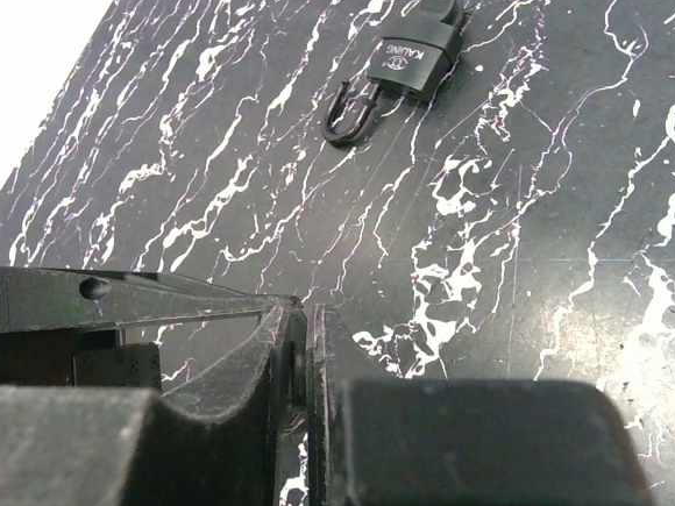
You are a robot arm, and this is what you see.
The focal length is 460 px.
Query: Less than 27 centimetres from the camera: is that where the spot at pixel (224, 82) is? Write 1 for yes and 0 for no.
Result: 0
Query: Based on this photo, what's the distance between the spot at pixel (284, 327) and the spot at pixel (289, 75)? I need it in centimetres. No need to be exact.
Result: Around 34 centimetres.
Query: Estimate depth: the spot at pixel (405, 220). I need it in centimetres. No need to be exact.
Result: The camera is 31 centimetres from the spot at pixel (405, 220).
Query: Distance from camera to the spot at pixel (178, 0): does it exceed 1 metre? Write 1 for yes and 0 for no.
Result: 0
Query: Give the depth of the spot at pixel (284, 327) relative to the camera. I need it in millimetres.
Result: It's roughly 119 millimetres from the lens.
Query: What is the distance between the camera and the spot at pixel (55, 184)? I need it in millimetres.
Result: It's 542 millimetres away.
